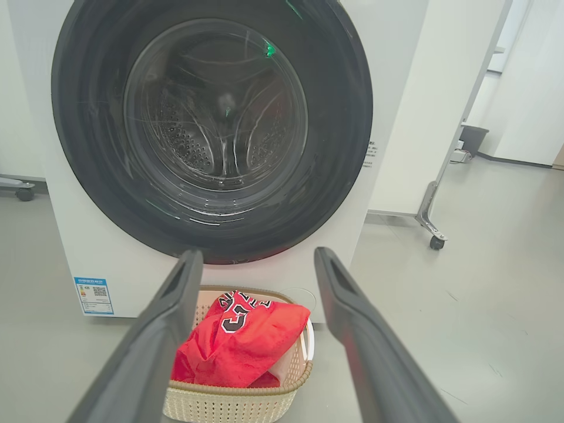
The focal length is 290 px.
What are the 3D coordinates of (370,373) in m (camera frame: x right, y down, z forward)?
(0.019, 0.035, 0.062)

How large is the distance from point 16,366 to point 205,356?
349 millimetres

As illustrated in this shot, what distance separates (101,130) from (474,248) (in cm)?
135.3

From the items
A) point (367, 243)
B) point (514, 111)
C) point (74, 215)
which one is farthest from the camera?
point (514, 111)

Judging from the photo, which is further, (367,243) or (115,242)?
(367,243)

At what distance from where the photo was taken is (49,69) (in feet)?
1.29

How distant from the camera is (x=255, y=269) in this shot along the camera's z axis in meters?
0.60

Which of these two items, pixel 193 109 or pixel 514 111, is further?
pixel 514 111

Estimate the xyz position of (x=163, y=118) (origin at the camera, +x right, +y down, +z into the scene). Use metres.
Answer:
(-0.207, -0.163, 0.495)

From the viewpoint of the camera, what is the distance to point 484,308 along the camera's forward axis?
0.87 metres

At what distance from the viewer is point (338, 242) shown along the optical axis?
0.59m

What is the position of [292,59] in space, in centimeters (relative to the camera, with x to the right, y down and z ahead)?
(1.6, -22.8, 44.2)

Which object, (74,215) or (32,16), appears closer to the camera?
(32,16)

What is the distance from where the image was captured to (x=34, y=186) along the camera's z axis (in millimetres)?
980

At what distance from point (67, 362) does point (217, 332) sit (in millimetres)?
292

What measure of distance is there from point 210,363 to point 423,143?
1114 millimetres

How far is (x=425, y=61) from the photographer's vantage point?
104.9 cm

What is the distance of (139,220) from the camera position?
1.596 feet

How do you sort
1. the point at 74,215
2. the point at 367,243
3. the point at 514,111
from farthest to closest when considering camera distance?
the point at 514,111 > the point at 367,243 > the point at 74,215

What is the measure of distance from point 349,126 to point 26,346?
0.70m

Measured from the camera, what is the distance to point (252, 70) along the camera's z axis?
46.7 cm

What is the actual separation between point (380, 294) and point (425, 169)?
631 millimetres

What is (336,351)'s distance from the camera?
0.65 m
